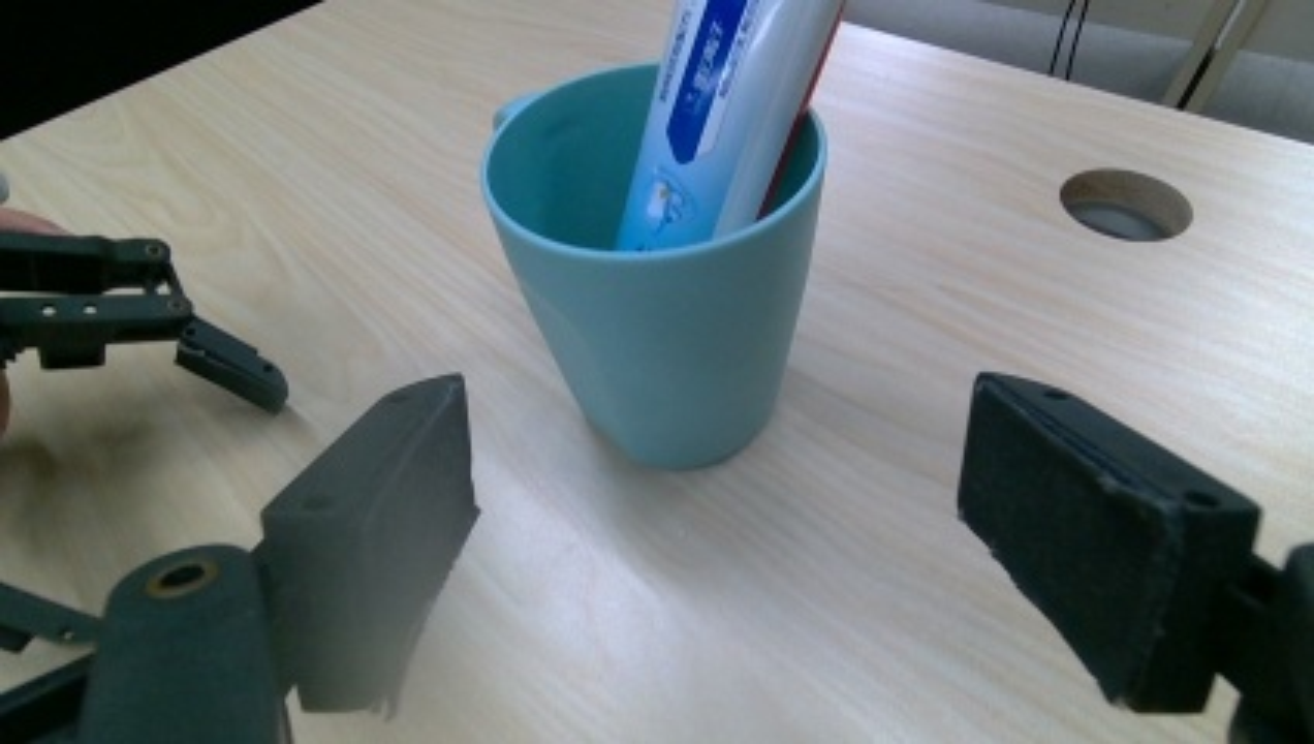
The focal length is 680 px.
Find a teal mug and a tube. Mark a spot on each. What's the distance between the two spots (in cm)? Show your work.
Teal mug: pixel (667, 323), depth ~ 15.9 cm
Tube: pixel (745, 44), depth ~ 15.4 cm
Gap across the image ~ 6.6 cm
Depth gap = 15.9 - 15.4 = 0.5 cm
Total distance = sqrt(gap across the image**2 + depth gap**2) = sqrt(6.6**2 + 0.5**2) = 6.6 cm
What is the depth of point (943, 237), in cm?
28.5
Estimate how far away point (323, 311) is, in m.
0.293
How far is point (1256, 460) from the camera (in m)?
0.209
